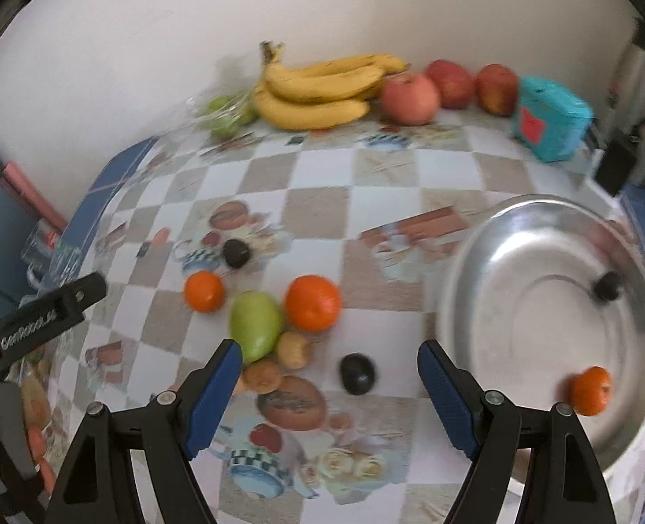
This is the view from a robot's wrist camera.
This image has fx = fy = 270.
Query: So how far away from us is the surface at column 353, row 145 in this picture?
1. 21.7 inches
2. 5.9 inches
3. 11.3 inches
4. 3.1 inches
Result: 3.
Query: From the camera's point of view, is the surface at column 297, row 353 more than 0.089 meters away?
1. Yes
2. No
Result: 1.
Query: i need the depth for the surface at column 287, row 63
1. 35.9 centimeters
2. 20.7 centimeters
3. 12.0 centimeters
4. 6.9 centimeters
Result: 1.
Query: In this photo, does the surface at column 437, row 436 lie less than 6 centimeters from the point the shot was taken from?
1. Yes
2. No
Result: 2.
